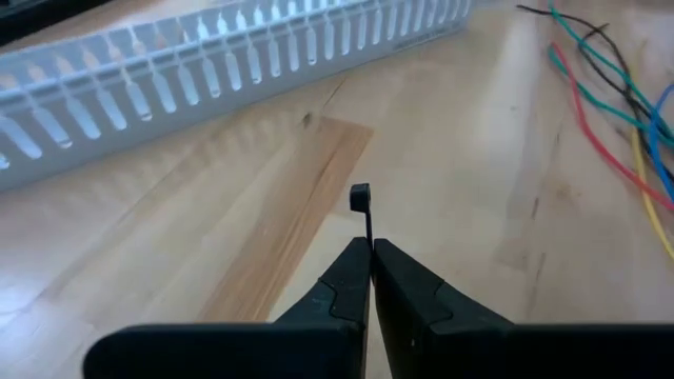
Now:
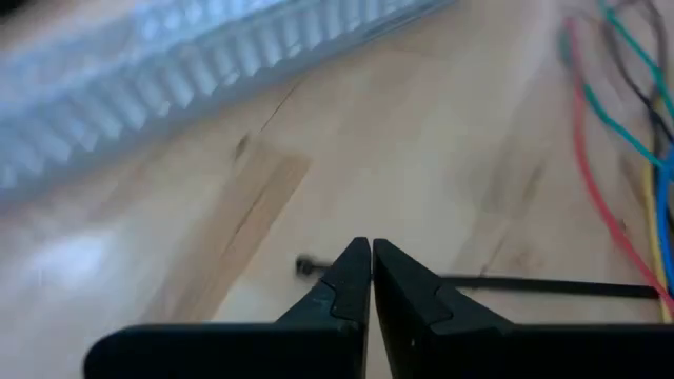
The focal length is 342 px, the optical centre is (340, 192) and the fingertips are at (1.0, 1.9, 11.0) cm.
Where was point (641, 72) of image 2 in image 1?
[613, 74]
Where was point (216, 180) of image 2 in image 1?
[286, 145]
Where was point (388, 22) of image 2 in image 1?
[412, 39]
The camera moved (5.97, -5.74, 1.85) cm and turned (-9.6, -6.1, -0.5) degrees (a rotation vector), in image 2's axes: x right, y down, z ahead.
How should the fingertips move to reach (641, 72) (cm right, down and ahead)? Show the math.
In image 1: (613, 74)
Lens distortion: small
With the camera's turn undone = (613, 74) rotated by (9.6, 6.1, 0.5) degrees = (707, -9)
Disparity in y = -9 - 72 = -81 px
Pixels from centre = -9 - 192 = -201 px
Depth = (focal length * move down - pixels from centre * move ahead) / disparity = (342 * (-5.74) - (-201) * 1.85) / (-81) = (-1963.08 - (-371.85)) / (-81) = -1591.23 / (-81) = 19.6 cm
Right of the camera ~ 17.5 cm
Down from the camera ~ -7.0 cm
From the fingertips = (right, down, depth) - fingertips = (17.5, -7.0, 19.6) - (1.0, 1.9, 11.0) = (16.5, -8.9, 8.6) cm
Between the fingers? no
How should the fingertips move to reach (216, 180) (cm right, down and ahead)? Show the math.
In image 1: (286, 145)
Lens distortion: small
With the camera's turn undone = (286, 145) rotated by (9.6, 6.1, 0.5) degrees = (322, 85)
Disparity in x = 322 - 216 = 106 px
Pixels from centre = 322 - 340 = -18 px
Depth = (focal length * move right - pixels from centre * move ahead) / disparity = (342 * 5.97 - (-18) * 1.85) / 106 = (2041.74 - (-33.3)) / 106 = 2075.04 / 106 = 19.6 cm
Right of the camera = (x - centre x) * depth / focal length = (216 - 340) * 19.6 / 342 = -7.1 cm
Down from the camera = (y - centre y) * depth / focal length = (180 - 192) * 19.6 / 342 = -0.7 cm
From the fingertips = (right, down, depth) - fingertips = (-7.1, -0.7, 19.6) - (1.0, 1.9, 11.0) = (-8.1, -2.6, 8.6) cm
Between the fingers? no
